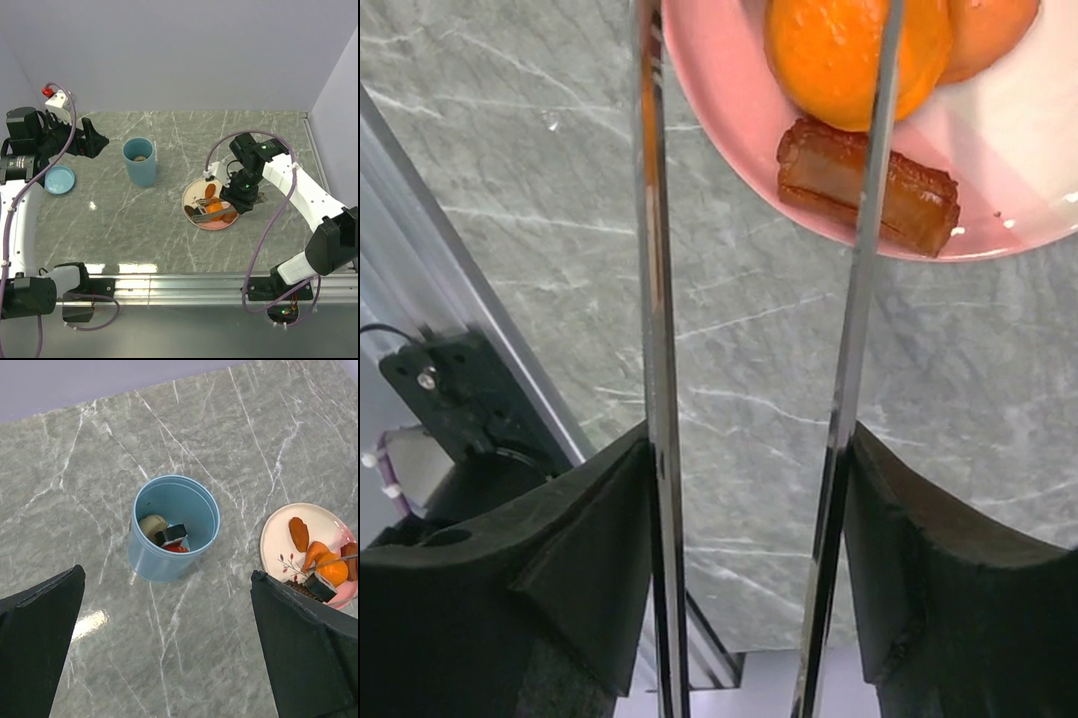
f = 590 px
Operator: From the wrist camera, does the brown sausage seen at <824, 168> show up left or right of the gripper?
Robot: For the brown sausage seen at <824, 168>, it's right.
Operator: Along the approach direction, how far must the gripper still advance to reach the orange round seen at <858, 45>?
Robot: Around 4.2 inches to go.
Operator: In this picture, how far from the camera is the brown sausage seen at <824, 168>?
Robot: Approximately 8.8 inches.
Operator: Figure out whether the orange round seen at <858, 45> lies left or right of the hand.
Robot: Right for the orange round seen at <858, 45>.
